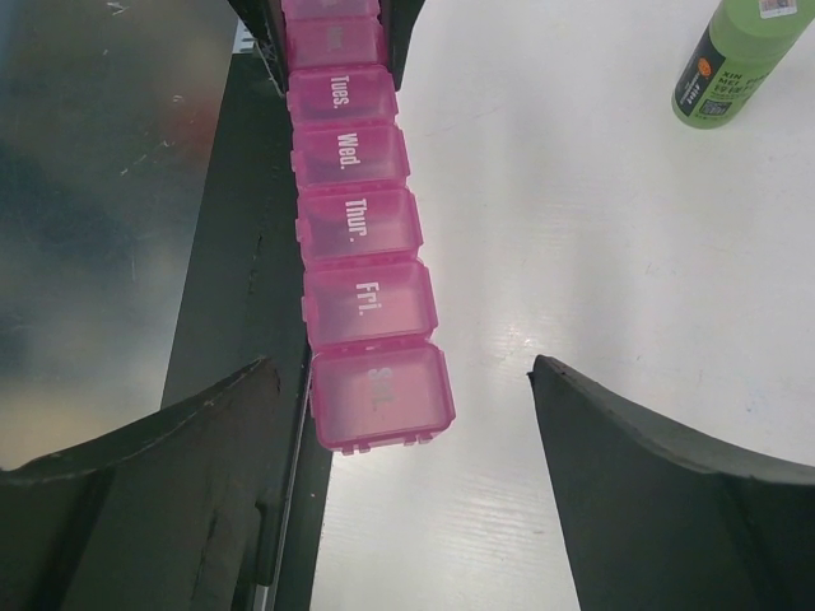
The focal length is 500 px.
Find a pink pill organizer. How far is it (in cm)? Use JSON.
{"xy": [380, 385], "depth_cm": 14.0}
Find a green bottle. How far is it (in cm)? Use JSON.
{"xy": [748, 37], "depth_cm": 28.2}
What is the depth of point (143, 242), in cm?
47.1
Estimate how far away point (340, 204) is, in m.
0.164
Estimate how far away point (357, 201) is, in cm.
16.4
